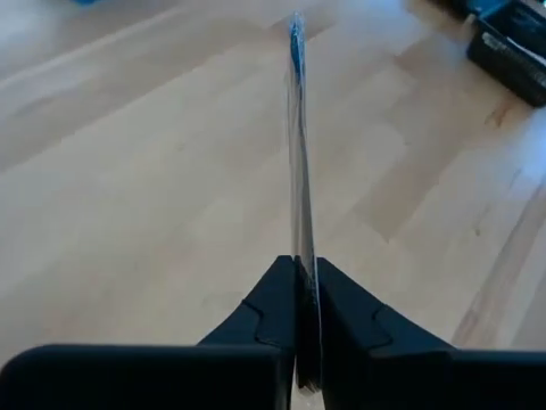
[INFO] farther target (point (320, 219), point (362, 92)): Point (362, 92)
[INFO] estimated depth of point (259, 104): 40.6 centimetres
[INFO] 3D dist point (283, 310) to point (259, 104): 36.0 centimetres
